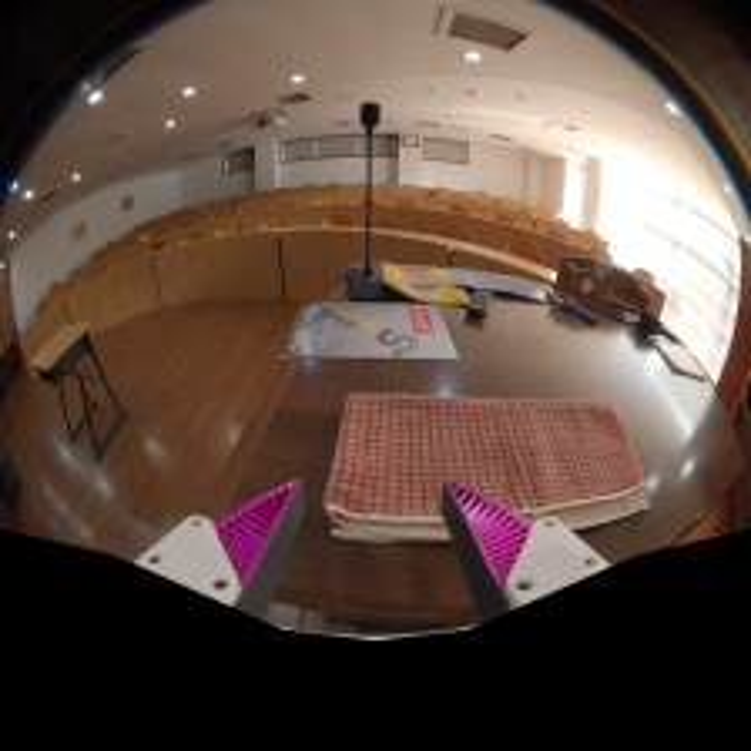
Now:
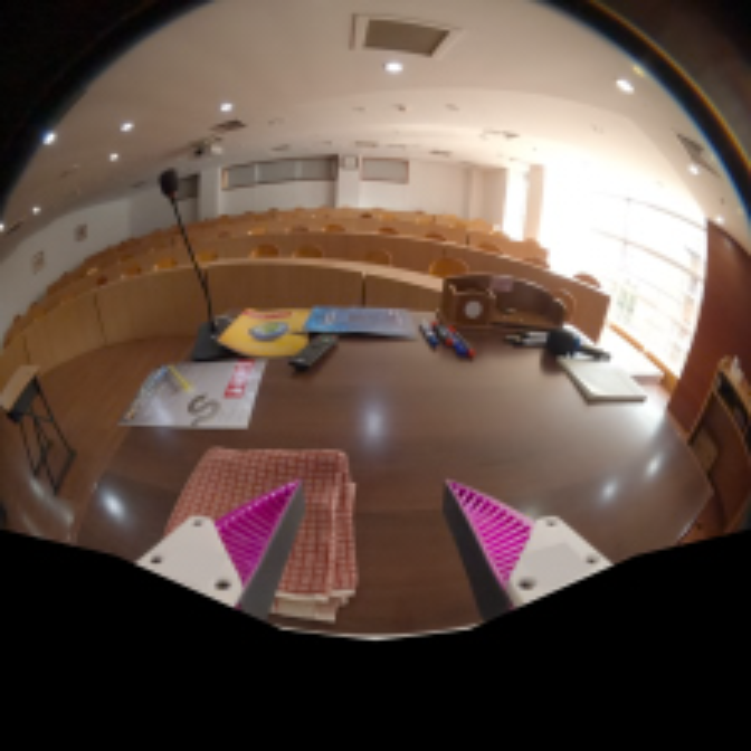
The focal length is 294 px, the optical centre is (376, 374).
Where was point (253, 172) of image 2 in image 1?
[312, 147]
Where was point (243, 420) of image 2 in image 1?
[451, 353]
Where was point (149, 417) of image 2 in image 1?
[326, 349]
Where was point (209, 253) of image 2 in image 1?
[277, 220]
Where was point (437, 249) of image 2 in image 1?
[511, 231]
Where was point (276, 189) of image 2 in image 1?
[336, 164]
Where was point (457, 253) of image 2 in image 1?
[530, 236]
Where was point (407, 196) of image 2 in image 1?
[467, 177]
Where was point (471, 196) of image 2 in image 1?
[530, 181]
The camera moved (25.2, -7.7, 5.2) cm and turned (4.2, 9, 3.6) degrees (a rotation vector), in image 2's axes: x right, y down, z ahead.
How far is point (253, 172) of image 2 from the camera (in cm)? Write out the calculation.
In image 1: (312, 147)
Lens distortion: too large to triangulate
Depth ≈ 550.0 cm
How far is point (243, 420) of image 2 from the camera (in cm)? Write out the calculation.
In image 1: (451, 353)
Lens distortion: too large to triangulate
Depth ≈ 42.4 cm
